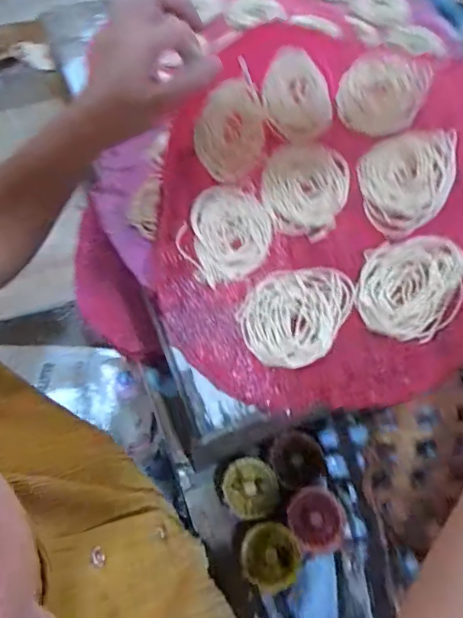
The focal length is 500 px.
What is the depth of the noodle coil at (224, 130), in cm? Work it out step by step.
Edge pixels: (228, 79), (228, 184)
Real size ~ 8.5 cm
Size in the image = 184 - 79 = 105 px
Distance from the camera = focal length * real size / size in the image = 500 * 8.5 / 105 = 40.5 cm
